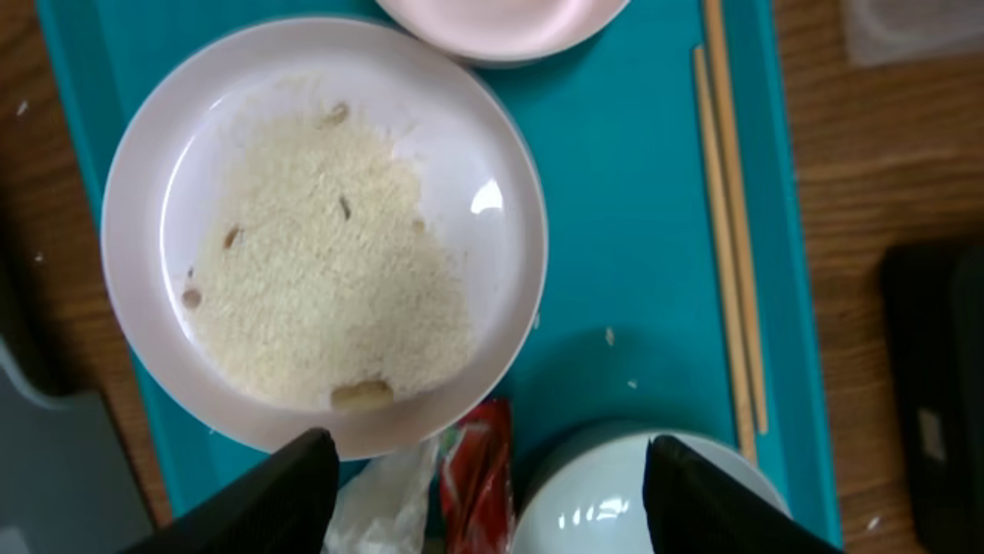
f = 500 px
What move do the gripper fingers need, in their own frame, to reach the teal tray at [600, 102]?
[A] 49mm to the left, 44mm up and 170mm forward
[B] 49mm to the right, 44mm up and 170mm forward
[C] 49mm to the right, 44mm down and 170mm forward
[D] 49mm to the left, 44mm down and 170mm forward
B
